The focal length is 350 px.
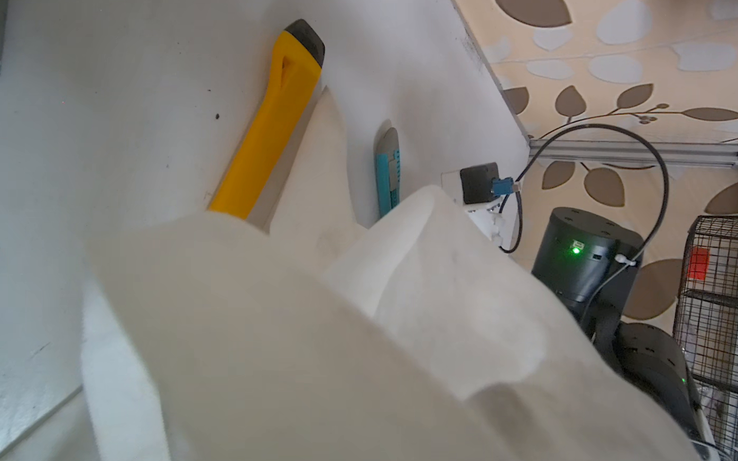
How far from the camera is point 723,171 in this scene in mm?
615

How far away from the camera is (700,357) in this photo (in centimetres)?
56.9

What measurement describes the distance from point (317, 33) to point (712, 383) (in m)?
0.74

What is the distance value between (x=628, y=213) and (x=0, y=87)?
884 mm

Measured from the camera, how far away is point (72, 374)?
0.20 m

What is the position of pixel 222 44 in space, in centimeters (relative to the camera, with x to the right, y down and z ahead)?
(-9.4, -11.3, 23.3)

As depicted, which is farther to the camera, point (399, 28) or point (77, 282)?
point (399, 28)

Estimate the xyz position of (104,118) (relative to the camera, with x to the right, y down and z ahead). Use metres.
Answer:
(-0.138, -0.055, 0.195)

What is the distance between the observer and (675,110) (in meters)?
0.55

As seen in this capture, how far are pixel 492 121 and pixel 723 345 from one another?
52.8 cm

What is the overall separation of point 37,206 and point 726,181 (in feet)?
3.07

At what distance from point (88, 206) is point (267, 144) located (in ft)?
0.34

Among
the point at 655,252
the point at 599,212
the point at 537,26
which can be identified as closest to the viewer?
the point at 537,26

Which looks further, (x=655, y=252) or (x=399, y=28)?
(x=655, y=252)

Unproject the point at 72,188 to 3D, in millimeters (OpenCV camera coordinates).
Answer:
(-148, -20, 190)

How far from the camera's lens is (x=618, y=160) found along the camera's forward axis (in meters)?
0.72

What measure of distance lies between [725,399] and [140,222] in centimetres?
81.4

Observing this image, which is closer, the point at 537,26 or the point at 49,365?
the point at 49,365

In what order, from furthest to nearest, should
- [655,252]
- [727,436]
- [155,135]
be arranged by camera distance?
[655,252]
[727,436]
[155,135]

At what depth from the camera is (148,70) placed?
0.21 meters

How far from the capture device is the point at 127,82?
200 millimetres

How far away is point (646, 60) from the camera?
1.531ft

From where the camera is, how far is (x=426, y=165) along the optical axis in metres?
0.44
